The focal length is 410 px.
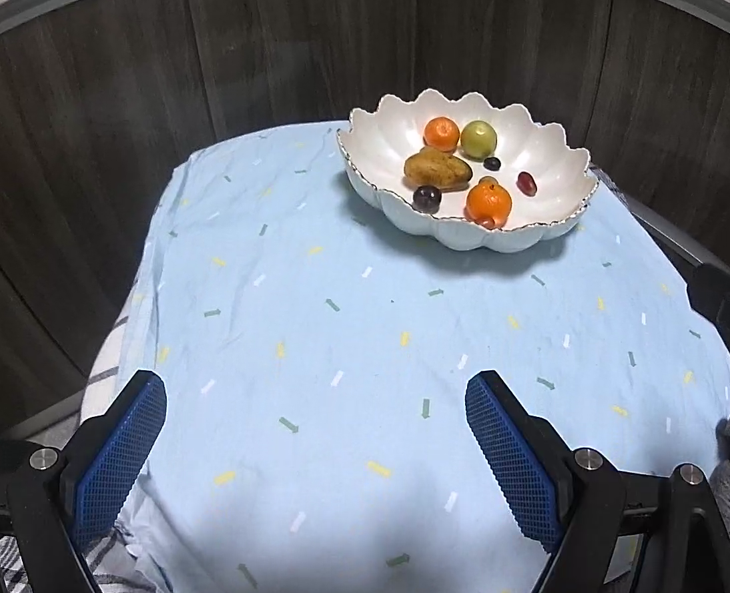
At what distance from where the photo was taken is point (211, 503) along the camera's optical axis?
0.227m

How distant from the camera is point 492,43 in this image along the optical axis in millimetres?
585

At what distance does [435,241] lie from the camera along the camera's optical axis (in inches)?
15.83

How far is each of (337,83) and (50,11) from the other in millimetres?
496

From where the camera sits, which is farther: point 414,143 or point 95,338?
point 95,338

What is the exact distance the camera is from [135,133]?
0.480 meters

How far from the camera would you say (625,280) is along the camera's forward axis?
1.184 ft

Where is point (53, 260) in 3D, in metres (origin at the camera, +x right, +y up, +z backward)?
(-0.474, 0.046, -0.495)

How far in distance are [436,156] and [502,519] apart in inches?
13.98

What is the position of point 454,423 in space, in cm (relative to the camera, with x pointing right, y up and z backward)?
(6.3, -8.9, -27.3)

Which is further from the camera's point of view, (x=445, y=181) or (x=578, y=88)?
(x=578, y=88)

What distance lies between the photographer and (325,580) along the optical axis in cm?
20.0

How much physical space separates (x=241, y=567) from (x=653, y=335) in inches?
14.94

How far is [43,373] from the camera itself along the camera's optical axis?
587mm

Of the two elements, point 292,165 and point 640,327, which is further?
point 292,165

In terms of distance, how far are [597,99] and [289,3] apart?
0.496 meters

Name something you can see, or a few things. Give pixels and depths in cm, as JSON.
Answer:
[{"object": "white scalloped bowl", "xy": [554, 170], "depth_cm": 44.1}, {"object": "light blue cloth", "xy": [354, 343], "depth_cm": 32.0}, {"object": "brownish mango", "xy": [438, 170], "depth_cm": 41.8}, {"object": "green fruit", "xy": [478, 138], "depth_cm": 46.5}]

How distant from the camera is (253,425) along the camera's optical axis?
26.9 centimetres
